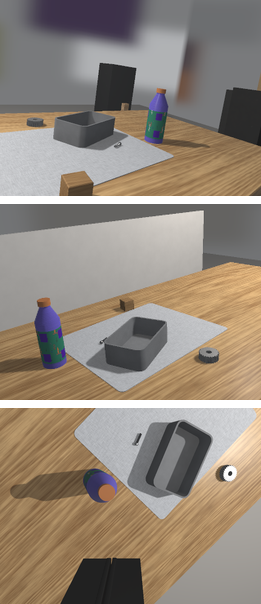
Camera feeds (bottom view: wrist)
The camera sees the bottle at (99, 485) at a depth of 0.41 m.
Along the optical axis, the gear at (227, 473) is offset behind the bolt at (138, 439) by 0.08 m.
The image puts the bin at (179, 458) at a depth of 0.59 m.
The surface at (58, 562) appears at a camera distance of 0.58 m.
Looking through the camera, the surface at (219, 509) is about 0.68 m away.
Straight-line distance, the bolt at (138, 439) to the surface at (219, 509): 0.34 m.
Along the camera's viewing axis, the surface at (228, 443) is 0.63 m out.
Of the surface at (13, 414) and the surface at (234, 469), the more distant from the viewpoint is the surface at (234, 469).
